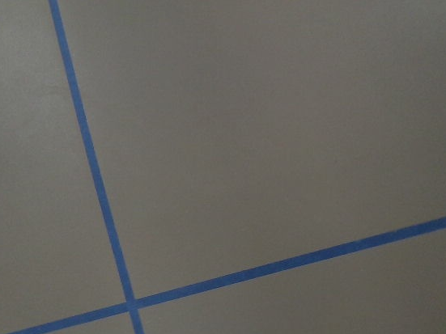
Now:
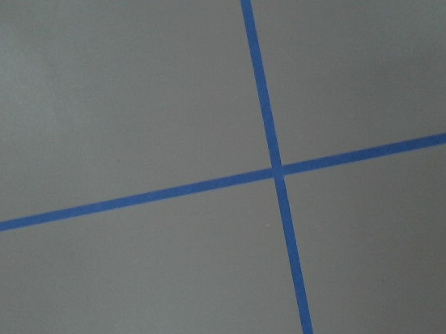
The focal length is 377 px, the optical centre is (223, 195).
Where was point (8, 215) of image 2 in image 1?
out of view
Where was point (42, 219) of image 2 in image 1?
out of view
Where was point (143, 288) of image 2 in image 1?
out of view
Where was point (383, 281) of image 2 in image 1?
out of view
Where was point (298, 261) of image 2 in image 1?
out of view
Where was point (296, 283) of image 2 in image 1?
out of view
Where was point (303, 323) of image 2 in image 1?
out of view
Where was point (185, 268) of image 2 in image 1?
out of view
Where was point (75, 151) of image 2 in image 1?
out of view
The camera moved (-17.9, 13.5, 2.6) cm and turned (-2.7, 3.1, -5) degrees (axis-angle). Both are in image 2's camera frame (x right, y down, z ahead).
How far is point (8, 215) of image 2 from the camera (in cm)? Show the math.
In image 1: out of view, so can't triangulate
Depth ≈ 39.3 cm
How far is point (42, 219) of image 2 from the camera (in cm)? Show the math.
In image 1: out of view, so can't triangulate
Depth ≈ 38.8 cm
